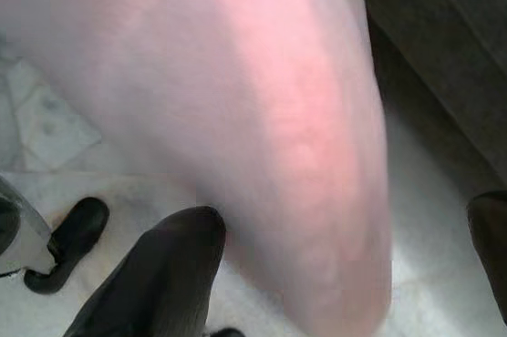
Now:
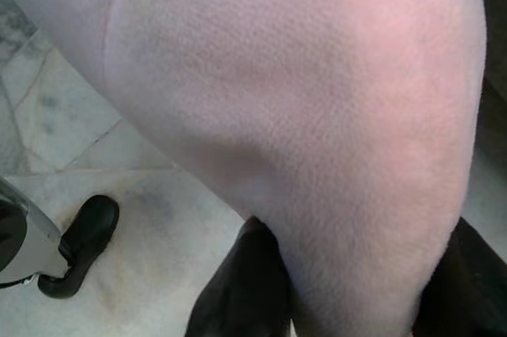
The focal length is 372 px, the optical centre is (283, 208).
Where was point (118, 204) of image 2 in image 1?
[107, 207]
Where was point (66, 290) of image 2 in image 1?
[50, 286]
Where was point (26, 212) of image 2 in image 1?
[20, 209]
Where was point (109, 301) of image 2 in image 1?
hidden
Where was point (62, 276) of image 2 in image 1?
[48, 272]
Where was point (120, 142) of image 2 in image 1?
[115, 148]
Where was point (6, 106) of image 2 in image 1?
[8, 105]
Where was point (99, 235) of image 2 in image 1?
[87, 235]
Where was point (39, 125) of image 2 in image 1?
[38, 125]
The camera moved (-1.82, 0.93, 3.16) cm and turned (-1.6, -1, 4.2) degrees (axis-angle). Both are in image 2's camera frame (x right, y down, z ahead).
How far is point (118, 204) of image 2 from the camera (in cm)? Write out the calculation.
Match in image 1: (107, 207)
Lens distortion: small
Without the rotation = (107, 207) rotated by (1.6, 1, -4.2) degrees = (115, 209)
Shift in y = 209 - 204 = 5 px, too small to triangulate
Depth by eye ≈ 64.5 cm
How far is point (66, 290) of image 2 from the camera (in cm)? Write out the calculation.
Match in image 1: (50, 286)
Lens distortion: small
Without the rotation = (50, 286) rotated by (1.6, 1, -4.2) degrees = (66, 291)
Shift in y = 291 - 290 = 1 px, too small to triangulate
Depth by eye ≈ 60.8 cm
